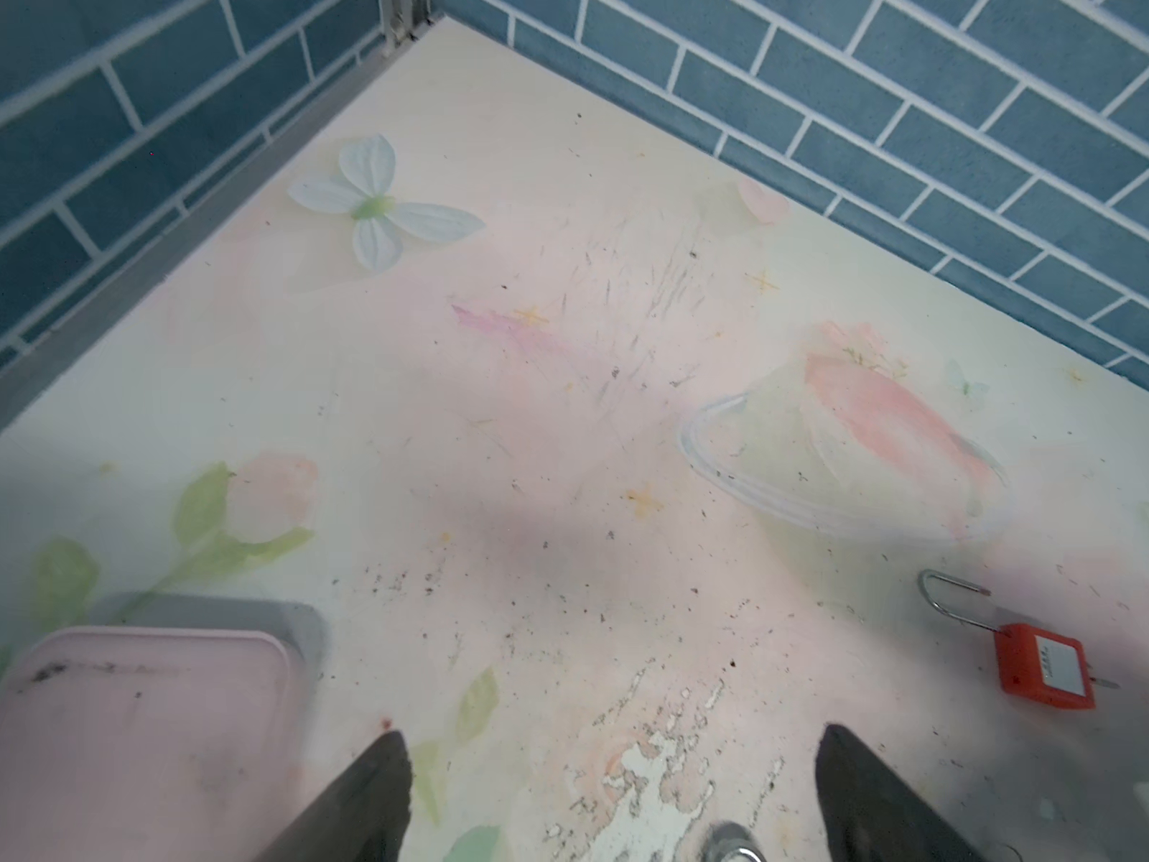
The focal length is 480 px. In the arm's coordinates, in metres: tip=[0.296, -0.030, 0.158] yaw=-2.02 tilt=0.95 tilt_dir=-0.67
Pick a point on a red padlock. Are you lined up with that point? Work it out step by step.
Red padlock: pixel (1043, 665)
Where the gripper would land if lowered vertically: (507, 735)
Offset right in the image: about 0.317 m
Offset up in the image: about 0.031 m
Image right, in the arm's axes = (cos(yaw), sin(yaw)) = (cos(-2.02), sin(-2.02)) = (-0.434, -0.901)
Image up, in the arm's axes = (-sin(yaw), cos(yaw)) = (0.901, -0.434)
Move = offset right * image right + offset up * image up = 0.317 * (-0.434, -0.901) + 0.031 * (0.901, -0.434) = (-0.110, -0.299) m
Goal = tip + move = (0.296, -0.030) + (-0.110, -0.299) = (0.186, -0.329) m
Length of the move = sqrt((-0.110)^2 + (-0.299)^2) = 0.319 m
Lined up (within 0.02 m)? 0.319 >= 0.02, so no
